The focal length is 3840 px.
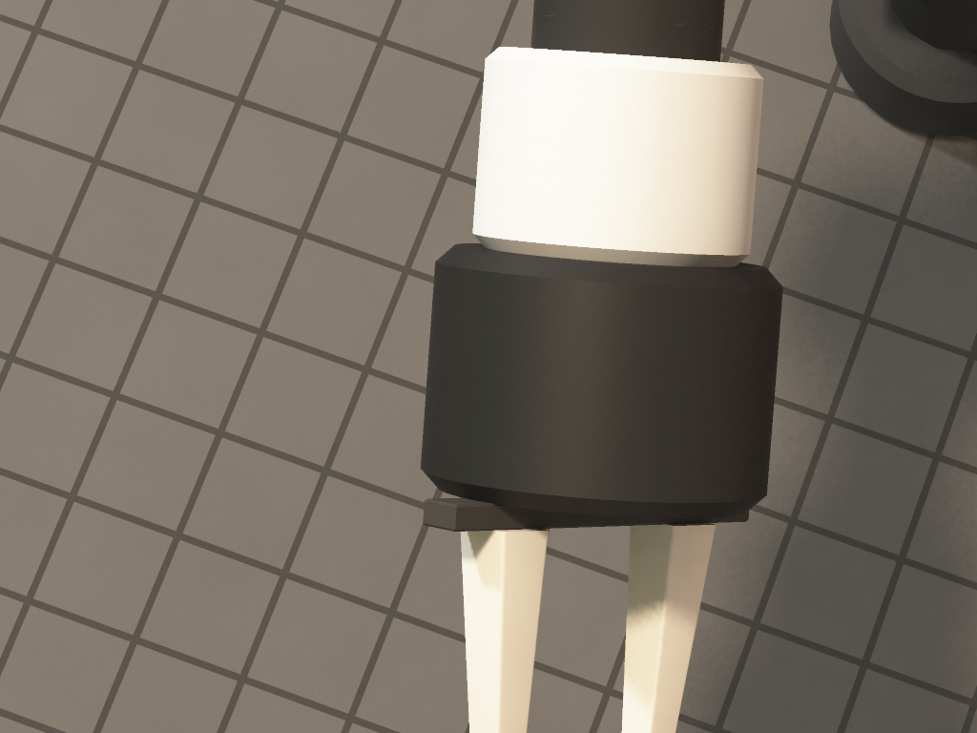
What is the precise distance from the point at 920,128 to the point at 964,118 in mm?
16

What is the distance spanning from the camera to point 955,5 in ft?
3.74

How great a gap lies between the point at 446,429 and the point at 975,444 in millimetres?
349

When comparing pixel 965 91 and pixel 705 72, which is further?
pixel 965 91

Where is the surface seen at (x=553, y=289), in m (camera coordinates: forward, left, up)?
(0.836, -0.014, 0.017)

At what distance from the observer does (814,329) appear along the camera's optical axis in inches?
46.44

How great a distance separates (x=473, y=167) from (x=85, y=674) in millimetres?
199

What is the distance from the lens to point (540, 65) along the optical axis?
845mm

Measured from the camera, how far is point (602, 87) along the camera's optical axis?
0.84 metres

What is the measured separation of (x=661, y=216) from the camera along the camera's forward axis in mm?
843

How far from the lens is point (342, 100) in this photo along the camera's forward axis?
120.3cm

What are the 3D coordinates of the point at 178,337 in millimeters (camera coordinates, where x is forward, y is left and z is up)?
(1178, 95, 9)

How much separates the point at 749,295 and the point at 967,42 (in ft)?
1.11

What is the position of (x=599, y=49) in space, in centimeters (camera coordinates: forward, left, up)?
(85.0, -2.5, 7.0)

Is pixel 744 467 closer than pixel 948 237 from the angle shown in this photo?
Yes

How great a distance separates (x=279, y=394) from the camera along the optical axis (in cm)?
117.3

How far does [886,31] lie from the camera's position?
3.848ft

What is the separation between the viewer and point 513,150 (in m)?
0.85

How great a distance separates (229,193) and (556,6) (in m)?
0.35

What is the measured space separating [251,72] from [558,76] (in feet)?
1.23
